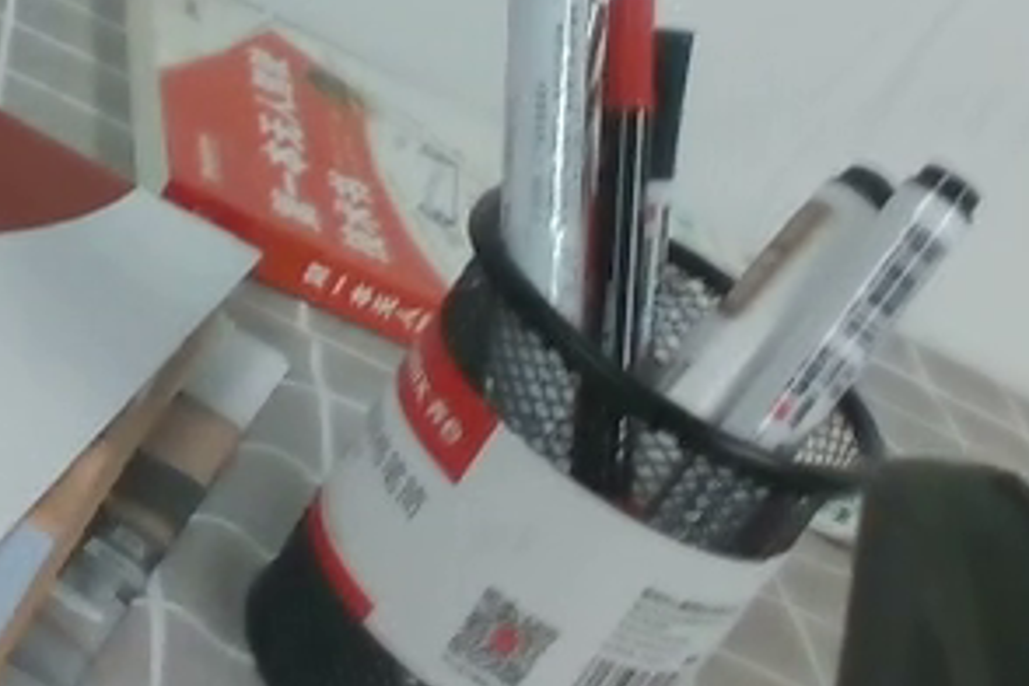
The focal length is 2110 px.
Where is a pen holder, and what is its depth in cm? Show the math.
Pixel: (474, 628)
Endpoints: (350, 442), (709, 653)
Size in pixels = sqrt((709 - 350)**2 + (653 - 442)**2) = 416 px
True size ~ 7.8 cm
Distance from the camera = focal length * true size / size in pixels = 2110 * 7.8 / 416 = 39.6 cm
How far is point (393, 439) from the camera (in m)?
0.41
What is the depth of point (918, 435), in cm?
75.9
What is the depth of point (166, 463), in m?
0.47
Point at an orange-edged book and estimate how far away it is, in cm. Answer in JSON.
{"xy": [274, 138], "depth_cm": 63.4}
